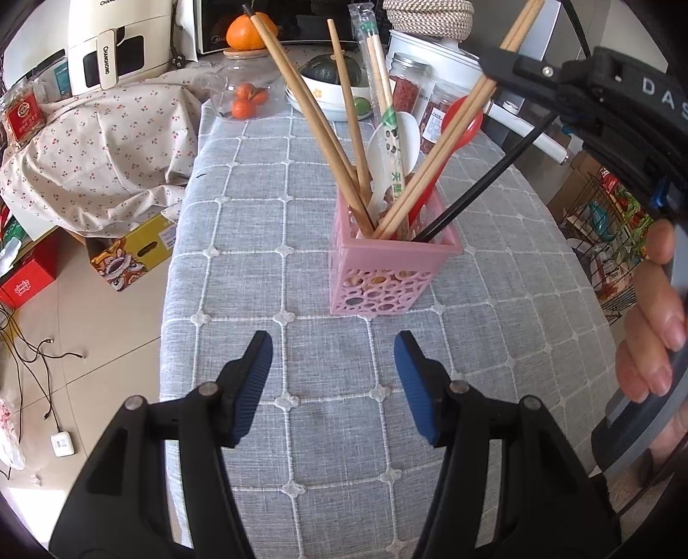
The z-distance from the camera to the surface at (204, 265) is 23.2 centimeters.
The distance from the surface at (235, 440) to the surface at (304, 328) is 15.1 centimeters.
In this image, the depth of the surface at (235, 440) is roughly 6.3 centimeters.
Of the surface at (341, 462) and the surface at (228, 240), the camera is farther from the surface at (228, 240).
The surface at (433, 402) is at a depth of 7.1 centimeters.
